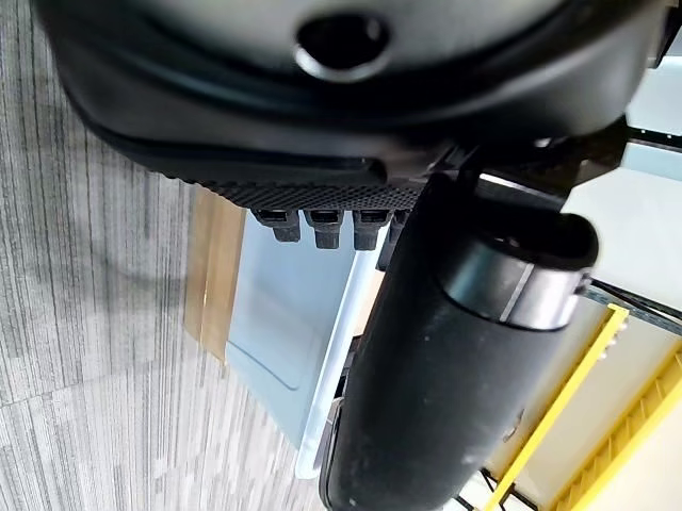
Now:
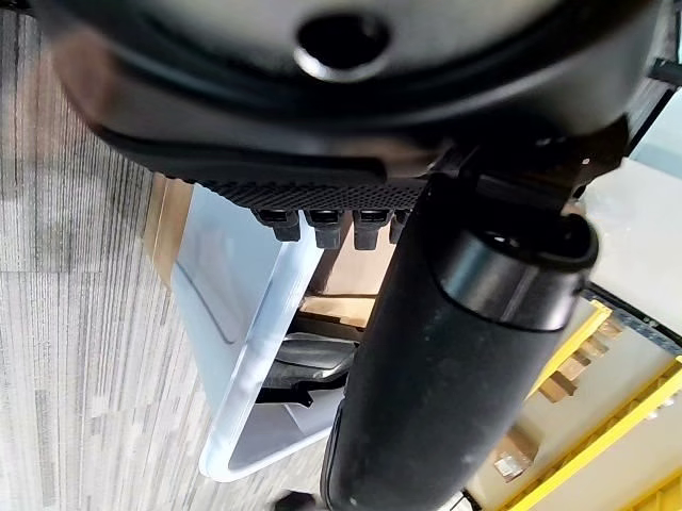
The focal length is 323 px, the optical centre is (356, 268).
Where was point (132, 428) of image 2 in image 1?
[186, 479]
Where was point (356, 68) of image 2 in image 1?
on the gripper
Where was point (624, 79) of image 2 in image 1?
on the gripper
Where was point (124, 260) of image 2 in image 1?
[171, 346]
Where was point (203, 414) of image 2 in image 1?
[239, 453]
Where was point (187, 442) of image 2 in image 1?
[229, 481]
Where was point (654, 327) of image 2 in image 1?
[588, 286]
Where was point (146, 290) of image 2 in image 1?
[188, 363]
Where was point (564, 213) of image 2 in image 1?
on the gripper
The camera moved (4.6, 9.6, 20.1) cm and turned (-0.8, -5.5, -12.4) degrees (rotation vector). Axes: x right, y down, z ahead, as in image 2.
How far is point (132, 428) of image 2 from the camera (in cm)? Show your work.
In image 1: (186, 479)
Lens distortion: small
Without the rotation = (186, 479) rotated by (0.8, 5.5, 12.4) degrees = (187, 427)
Disparity in x = 187 - 132 = 55 px
Pixels from centre = 187 - 356 = -169 px
Depth = (focal length * move right - pixels from centre * move ahead) / disparity = (323 * 4.6 - (-169) * 20.1) / 55 = (1485.8 - (-3396.9)) / 55 = 4882.7 / 55 = 88.8 cm
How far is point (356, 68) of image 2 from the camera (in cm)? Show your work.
In image 1: it moves with the camera, so can't triangulate
Estimated depth: about 4.5 cm
